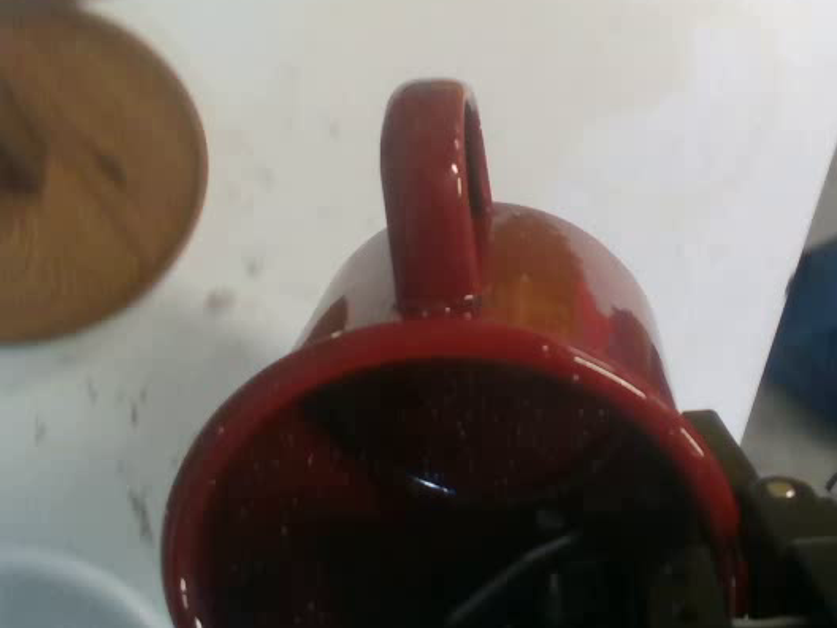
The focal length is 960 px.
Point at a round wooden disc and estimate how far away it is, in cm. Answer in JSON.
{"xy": [89, 237], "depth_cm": 38.7}
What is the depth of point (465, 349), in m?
0.123
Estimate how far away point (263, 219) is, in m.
0.417
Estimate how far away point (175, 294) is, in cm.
40.1
